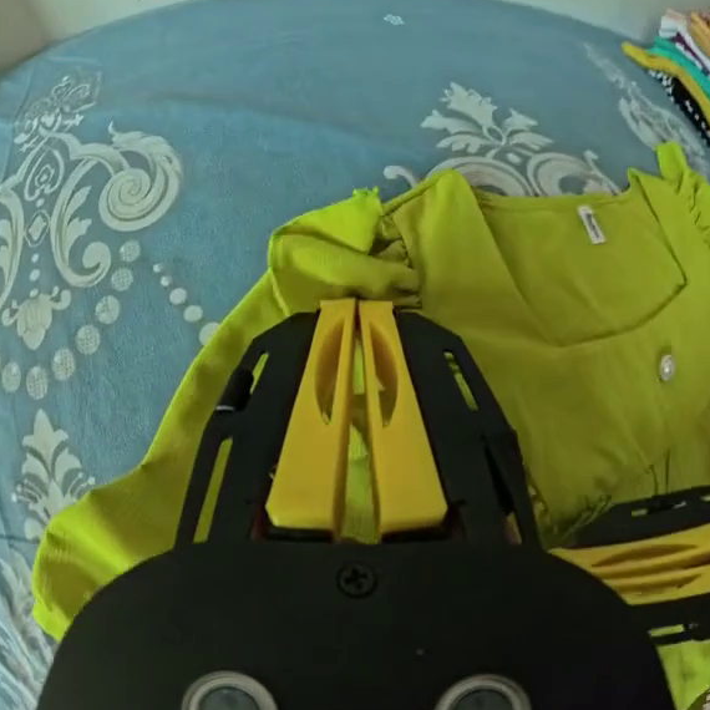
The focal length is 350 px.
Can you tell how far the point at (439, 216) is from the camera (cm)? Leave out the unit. 24.4
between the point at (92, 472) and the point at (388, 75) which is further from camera point at (388, 75)
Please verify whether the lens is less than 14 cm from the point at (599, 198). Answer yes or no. no
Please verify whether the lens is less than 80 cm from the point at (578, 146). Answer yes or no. yes
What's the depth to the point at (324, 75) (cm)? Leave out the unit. 30.3
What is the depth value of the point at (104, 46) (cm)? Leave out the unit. 28.8
